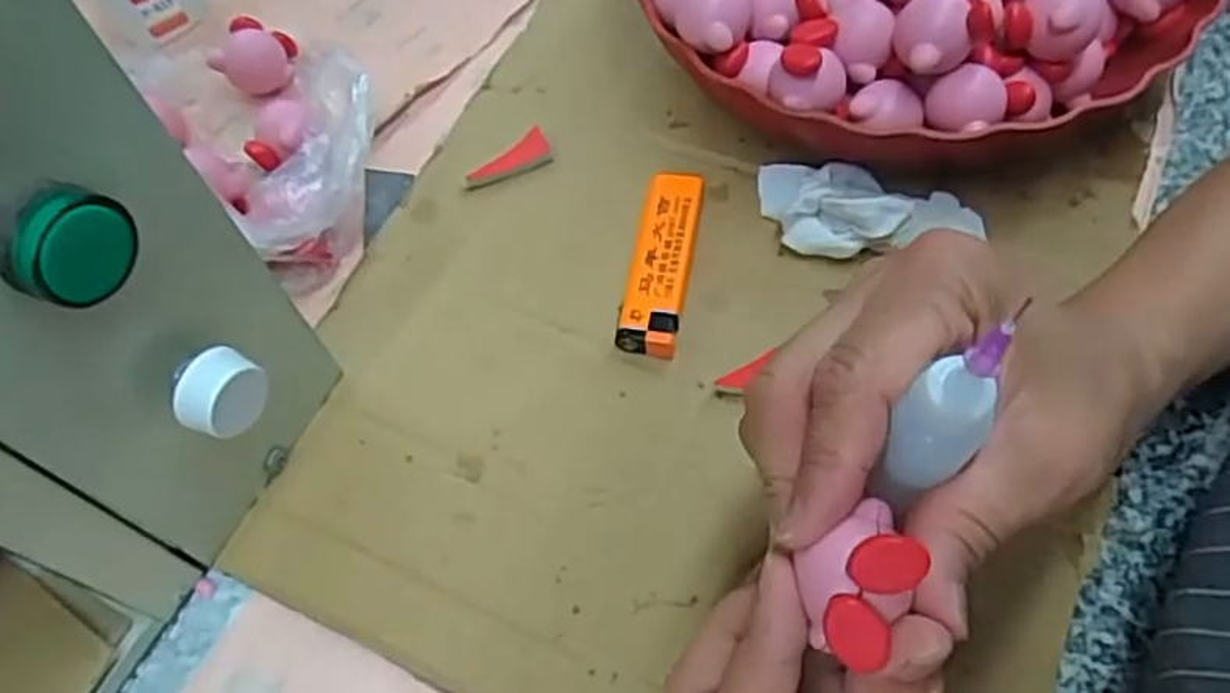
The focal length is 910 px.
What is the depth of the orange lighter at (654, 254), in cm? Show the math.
Edges: (676, 172), (642, 354)
True span ≈ 7.3 cm
Span in the image = √((676 - 642)² + (354 - 172)²) = 185 px
Distance = focal length × true span / span in the image = 910 × 7.3 / 185 = 35.9 cm
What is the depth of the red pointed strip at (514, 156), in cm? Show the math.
Edges: (468, 186), (543, 131)
True span ≈ 4.0 cm
Span in the image = √((543 - 468)² + (186 - 131)²) = 93 px
Distance = focal length × true span / span in the image = 910 × 4.0 / 93 = 39.1 cm
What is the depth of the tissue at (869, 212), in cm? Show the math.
Edges: (761, 212), (979, 214)
True span ≈ 8.6 cm
Span in the image = √((979 - 761)² + (214 - 212)²) = 218 px
Distance = focal length × true span / span in the image = 910 × 8.6 / 218 = 35.9 cm
